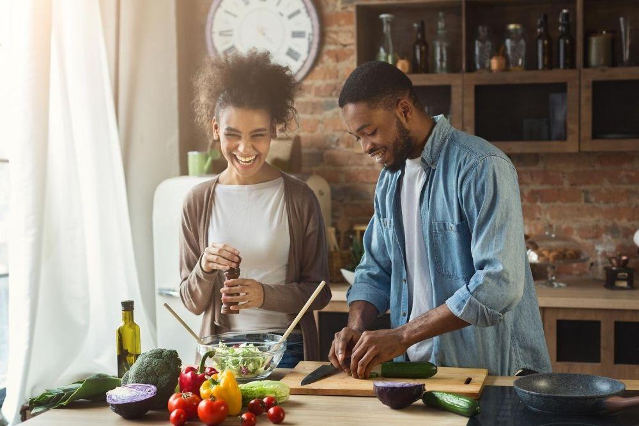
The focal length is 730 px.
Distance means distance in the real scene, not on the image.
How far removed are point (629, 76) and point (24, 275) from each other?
9.38 feet

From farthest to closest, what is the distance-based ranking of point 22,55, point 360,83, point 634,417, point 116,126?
1. point 116,126
2. point 22,55
3. point 360,83
4. point 634,417

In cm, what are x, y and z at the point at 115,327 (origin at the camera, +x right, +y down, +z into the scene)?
(-94, 53, 339)

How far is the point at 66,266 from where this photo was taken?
3174mm

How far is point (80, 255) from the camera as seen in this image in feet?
10.7

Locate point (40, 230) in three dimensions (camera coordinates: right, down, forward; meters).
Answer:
(-1.14, 0.07, 2.99)

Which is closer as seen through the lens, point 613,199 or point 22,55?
point 22,55

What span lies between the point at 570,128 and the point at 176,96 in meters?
2.09

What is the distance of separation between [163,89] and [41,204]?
1186 millimetres

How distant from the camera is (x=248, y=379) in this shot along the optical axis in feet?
6.34

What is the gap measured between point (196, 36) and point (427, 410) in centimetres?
313

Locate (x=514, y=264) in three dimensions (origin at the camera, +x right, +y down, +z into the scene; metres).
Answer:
(0.51, 0.13, 1.89)

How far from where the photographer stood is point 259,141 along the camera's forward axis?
2293mm

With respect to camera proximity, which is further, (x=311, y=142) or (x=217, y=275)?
(x=311, y=142)

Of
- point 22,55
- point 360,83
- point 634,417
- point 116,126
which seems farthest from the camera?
point 116,126

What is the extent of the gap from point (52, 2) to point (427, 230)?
2009mm

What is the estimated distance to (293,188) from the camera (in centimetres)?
237

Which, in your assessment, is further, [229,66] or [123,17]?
[123,17]

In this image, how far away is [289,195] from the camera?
92.5 inches

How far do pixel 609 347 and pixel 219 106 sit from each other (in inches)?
81.7

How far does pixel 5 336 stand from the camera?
3.13 metres

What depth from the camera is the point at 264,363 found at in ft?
6.35

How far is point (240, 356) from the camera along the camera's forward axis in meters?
1.92
